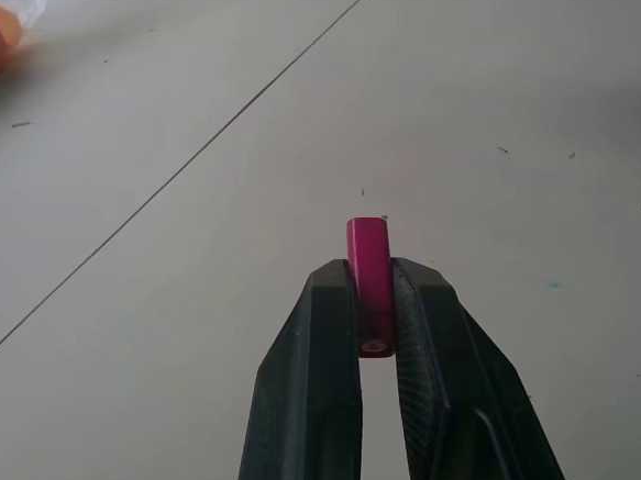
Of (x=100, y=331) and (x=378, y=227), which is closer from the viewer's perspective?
(x=378, y=227)

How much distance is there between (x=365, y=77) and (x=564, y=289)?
17.3 cm

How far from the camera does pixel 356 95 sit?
254mm

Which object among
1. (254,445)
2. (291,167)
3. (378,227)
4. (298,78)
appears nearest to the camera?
(254,445)

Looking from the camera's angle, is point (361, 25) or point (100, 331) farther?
point (361, 25)

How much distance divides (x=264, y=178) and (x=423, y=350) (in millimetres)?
158

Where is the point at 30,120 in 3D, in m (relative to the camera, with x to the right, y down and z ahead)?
(-0.175, -0.073, 0.260)

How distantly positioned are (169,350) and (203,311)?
1.9cm

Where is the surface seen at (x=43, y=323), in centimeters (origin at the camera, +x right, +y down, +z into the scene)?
(-10.7, 3.2, 16.6)

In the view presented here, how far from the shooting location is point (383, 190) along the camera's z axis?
0.20 m

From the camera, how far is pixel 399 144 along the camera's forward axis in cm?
22.0

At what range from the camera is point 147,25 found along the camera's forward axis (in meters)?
0.34

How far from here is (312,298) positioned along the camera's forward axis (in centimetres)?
7.6

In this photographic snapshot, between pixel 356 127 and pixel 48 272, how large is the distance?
16.2 cm

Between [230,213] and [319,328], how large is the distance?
136 millimetres

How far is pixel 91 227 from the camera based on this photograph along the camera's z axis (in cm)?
19.8

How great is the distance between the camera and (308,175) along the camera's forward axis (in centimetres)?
21.0

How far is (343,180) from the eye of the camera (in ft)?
0.67

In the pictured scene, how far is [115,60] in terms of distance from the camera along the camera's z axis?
303 mm

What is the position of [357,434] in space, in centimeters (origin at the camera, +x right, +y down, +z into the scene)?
(0.5, 2.7, 6.0)

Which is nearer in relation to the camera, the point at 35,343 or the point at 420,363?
the point at 420,363

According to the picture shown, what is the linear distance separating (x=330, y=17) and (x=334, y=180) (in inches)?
7.35

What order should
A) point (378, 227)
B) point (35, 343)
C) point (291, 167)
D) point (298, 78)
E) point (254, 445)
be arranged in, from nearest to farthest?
point (254, 445) → point (378, 227) → point (35, 343) → point (291, 167) → point (298, 78)
